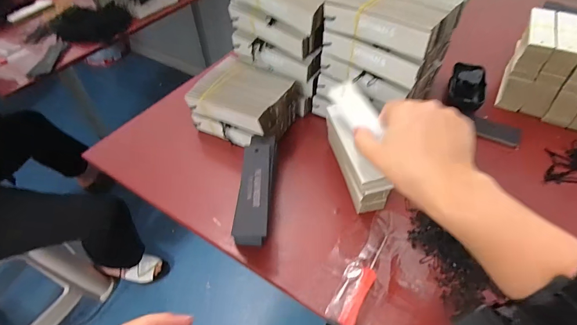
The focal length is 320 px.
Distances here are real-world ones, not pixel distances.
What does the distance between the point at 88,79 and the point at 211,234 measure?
130.8cm

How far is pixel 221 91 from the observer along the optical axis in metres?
0.437

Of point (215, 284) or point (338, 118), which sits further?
point (215, 284)

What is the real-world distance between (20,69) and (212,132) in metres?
0.571

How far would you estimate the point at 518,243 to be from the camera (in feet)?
0.723

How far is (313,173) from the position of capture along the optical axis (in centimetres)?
44.2

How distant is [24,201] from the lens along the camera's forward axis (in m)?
0.779

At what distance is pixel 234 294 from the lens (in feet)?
3.599

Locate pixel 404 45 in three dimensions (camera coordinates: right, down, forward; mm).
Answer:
(125, -126, 348)

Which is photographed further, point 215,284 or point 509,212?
point 215,284

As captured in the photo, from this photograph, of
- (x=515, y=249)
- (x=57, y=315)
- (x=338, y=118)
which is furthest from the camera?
(x=57, y=315)

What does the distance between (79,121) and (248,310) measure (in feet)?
2.993

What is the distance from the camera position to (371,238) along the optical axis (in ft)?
1.209

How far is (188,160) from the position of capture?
47.5cm

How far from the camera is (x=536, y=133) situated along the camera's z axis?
0.475 m

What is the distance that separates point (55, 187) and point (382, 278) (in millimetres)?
1258

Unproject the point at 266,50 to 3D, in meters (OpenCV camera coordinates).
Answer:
(-0.031, -0.160, 0.461)

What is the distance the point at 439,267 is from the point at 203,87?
37.2cm

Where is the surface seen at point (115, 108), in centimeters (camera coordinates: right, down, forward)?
(-82.4, -25.8, 153.3)

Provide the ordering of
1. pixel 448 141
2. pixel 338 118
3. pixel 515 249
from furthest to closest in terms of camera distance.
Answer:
pixel 338 118 > pixel 448 141 > pixel 515 249

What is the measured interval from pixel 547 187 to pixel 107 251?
3.848 ft

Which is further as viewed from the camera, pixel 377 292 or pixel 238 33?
pixel 238 33

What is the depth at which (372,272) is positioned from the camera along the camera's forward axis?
0.341 metres
